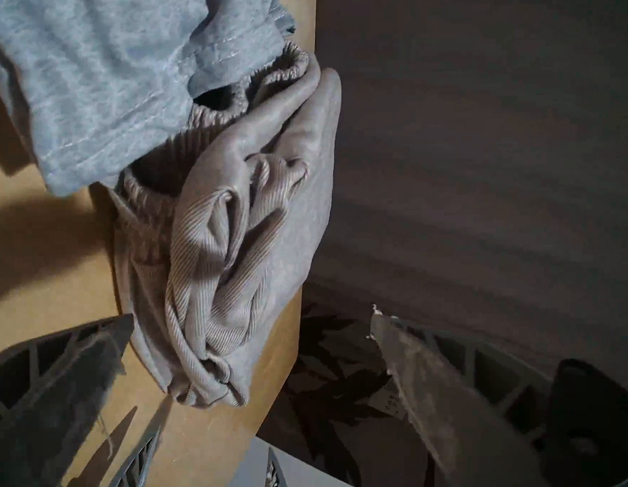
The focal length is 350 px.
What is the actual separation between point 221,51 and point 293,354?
645 millimetres

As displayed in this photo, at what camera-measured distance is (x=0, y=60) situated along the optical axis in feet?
0.228

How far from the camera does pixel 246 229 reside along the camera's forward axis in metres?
0.147

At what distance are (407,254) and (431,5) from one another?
0.682m

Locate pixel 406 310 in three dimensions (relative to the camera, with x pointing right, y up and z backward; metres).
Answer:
(0.328, -0.236, -1.266)

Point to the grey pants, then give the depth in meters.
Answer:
(106, 21), 0.084 meters

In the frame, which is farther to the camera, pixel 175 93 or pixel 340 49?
pixel 340 49

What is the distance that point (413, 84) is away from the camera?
2.618 feet

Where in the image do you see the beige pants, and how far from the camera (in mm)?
(245, 219), 136 mm

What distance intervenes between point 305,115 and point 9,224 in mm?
153

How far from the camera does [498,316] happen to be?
1130 millimetres

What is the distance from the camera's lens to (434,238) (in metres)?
1.041

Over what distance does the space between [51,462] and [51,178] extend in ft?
0.250

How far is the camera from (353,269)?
1.239 metres

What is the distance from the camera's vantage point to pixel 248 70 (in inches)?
5.82

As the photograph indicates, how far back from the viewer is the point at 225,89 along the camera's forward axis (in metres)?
0.150

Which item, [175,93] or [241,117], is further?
[241,117]

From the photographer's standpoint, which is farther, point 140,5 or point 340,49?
point 340,49

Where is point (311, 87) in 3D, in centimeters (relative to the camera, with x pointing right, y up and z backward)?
(0.0, 9.5, -20.8)
